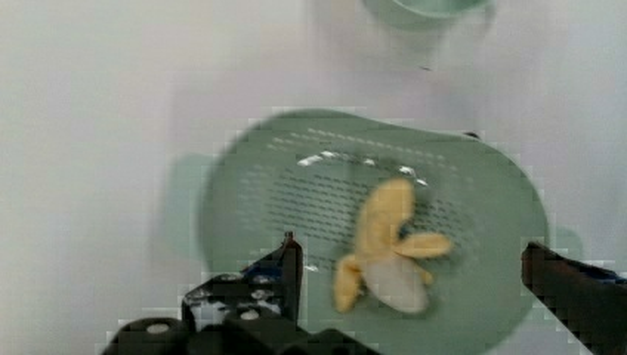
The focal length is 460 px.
Operator: Estimate depth: the point at (329, 302). No need to be exact. Tell me briefly.
Robot: About 35 cm.
Operator: The point at (269, 259) — depth? No need to be exact. Answer in a sentence.
Robot: That's 14 cm.
Operator: From this vantage point, how far off is the point at (195, 157)? No need to be exact. Answer in a sentence.
Robot: The camera is 37 cm from the point at (195, 157).
Operator: If I'm looking through this camera, how far away is the point at (379, 286)? No need to be exact. Tell me briefly.
Robot: Looks like 33 cm.
